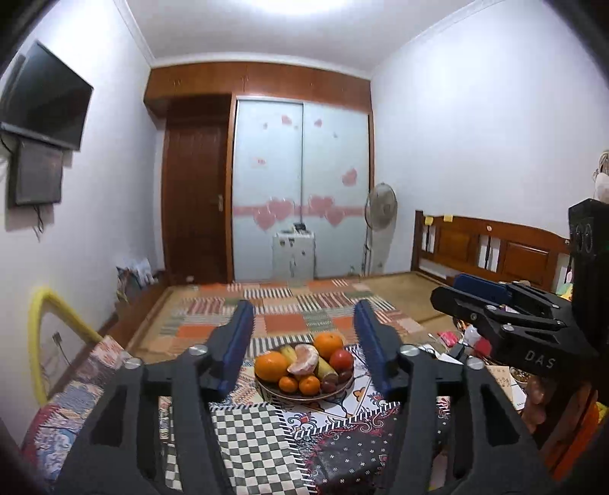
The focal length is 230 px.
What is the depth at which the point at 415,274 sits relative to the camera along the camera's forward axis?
68.98 inches

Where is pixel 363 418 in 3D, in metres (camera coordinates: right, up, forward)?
(0.095, -0.284, 0.297)

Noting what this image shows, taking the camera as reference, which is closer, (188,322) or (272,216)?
(188,322)

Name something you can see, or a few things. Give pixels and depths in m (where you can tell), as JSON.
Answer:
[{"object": "red apple", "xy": [341, 360], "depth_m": 0.401}, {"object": "patterned cloth", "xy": [267, 446]}]

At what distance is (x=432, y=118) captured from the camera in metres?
1.493

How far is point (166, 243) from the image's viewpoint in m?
2.598

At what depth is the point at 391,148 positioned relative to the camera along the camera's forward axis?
2112mm

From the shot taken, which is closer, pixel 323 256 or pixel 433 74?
pixel 433 74

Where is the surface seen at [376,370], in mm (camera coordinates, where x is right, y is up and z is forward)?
(25, -44, 71)

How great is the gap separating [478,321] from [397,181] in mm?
2211

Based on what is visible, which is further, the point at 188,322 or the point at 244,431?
the point at 188,322

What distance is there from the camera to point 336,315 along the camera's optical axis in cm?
110.3

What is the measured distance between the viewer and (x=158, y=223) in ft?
8.278

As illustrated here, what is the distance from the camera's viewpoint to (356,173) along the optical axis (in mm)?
2438

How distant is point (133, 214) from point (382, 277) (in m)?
2.397

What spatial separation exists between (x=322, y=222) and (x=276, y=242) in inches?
25.46

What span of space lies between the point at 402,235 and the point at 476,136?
115.5 cm

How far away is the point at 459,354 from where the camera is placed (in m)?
0.609
